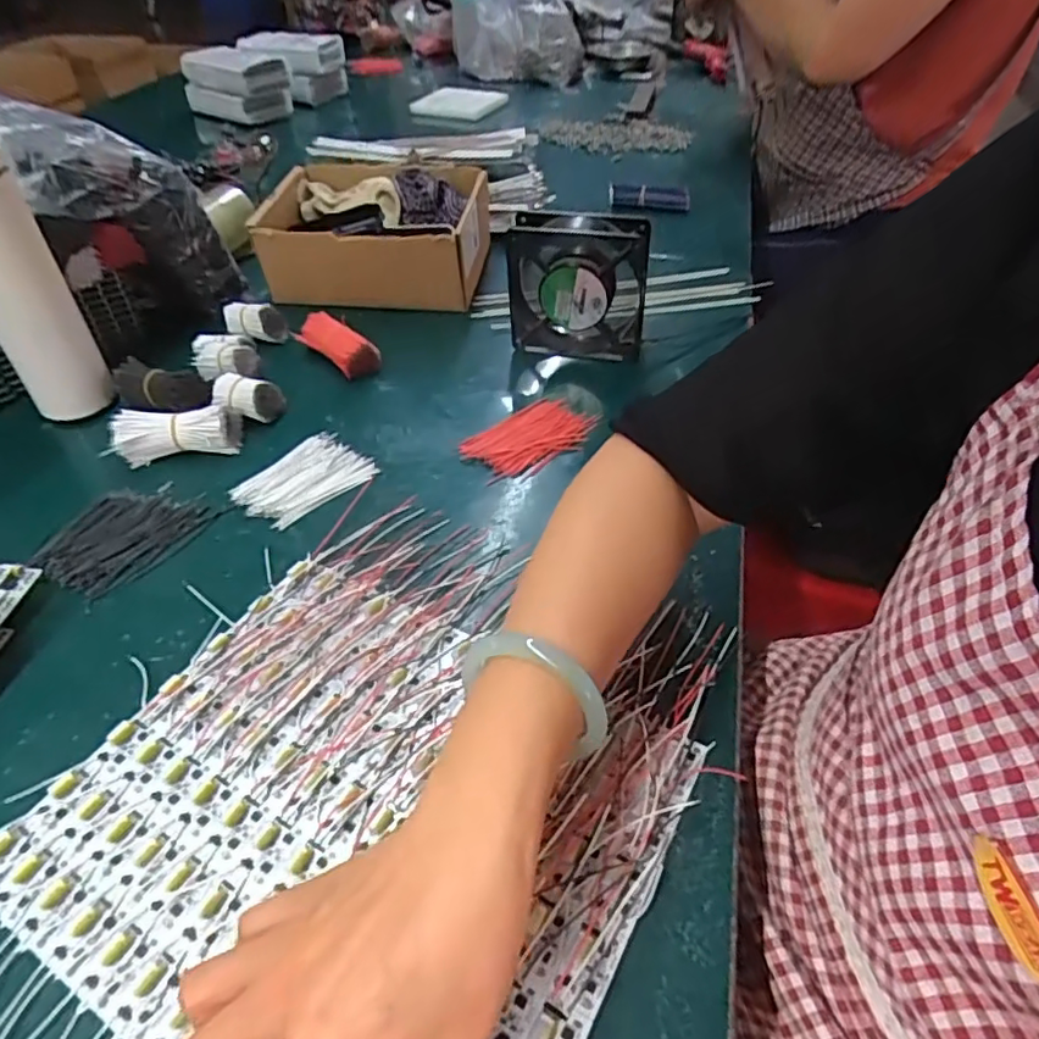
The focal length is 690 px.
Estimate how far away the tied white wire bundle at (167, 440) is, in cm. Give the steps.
Edge pixels: (109, 440), (242, 433)
Actual size: about 10.7 cm
Apparent size = sqrt((242 - 109)^2 + (440 - 433)^2) = 133 px
Depth = focal length * actual size / apparent size = 690 * 10.7 / 133 = 55.5 cm
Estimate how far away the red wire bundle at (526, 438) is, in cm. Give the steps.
Edge pixels: (464, 459), (571, 407)
Actual size: about 9.8 cm
Apparent size = sqrt((571 - 464)^2 + (459 - 407)^2) = 119 px
Depth = focal length * actual size / apparent size = 690 * 9.8 / 119 = 56.8 cm
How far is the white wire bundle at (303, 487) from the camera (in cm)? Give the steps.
Edge pixels: (245, 513), (354, 450)
Actual size: about 9.7 cm
Apparent size = sqrt((354 - 245)^2 + (513 - 450)^2) = 126 px
Depth = focal length * actual size / apparent size = 690 * 9.7 / 126 = 53.1 cm
